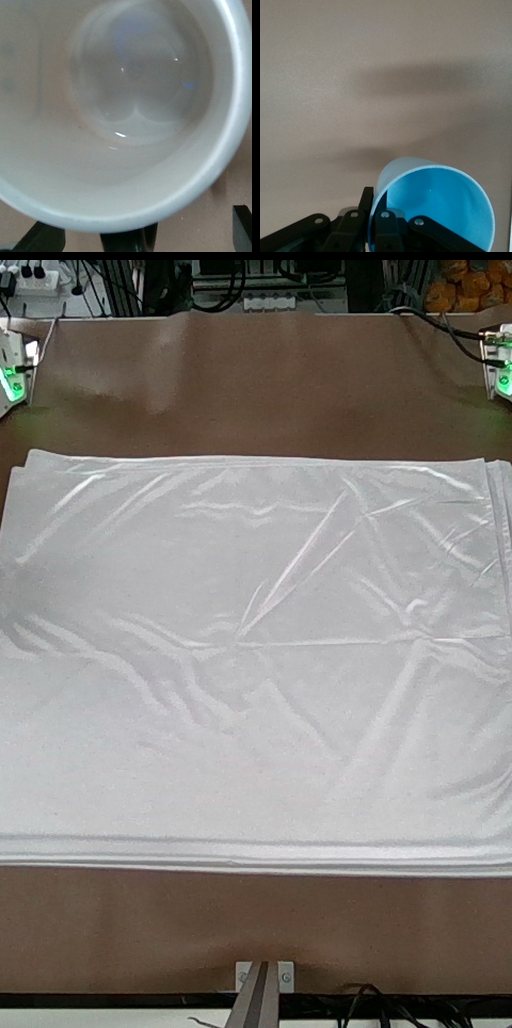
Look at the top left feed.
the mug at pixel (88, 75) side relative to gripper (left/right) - Left
